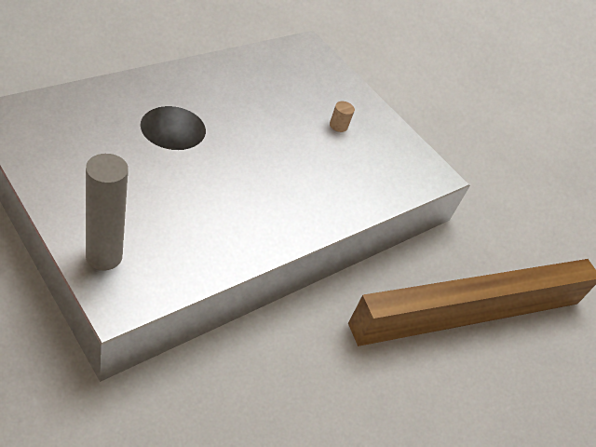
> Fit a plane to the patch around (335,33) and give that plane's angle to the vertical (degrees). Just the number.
90
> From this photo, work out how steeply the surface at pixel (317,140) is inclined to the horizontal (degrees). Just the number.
0
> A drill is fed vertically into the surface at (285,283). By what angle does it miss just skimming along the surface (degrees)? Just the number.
0
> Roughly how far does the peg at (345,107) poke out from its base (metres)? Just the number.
0.010
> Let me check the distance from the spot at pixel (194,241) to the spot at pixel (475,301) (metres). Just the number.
0.100
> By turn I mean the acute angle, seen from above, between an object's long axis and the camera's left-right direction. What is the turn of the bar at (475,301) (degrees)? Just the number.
19
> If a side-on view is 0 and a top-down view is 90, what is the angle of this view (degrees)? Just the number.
47
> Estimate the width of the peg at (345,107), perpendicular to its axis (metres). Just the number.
0.008
